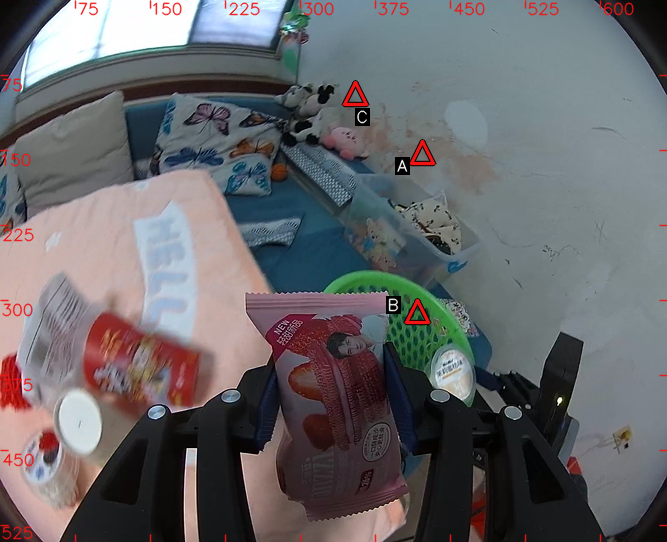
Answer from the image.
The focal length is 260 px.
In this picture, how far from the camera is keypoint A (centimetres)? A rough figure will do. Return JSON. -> {"value_cm": 89}
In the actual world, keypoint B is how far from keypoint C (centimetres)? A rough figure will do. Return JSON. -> {"value_cm": 114}
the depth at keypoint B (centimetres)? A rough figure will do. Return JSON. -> {"value_cm": 44}
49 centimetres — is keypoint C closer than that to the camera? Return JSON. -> {"value": false}
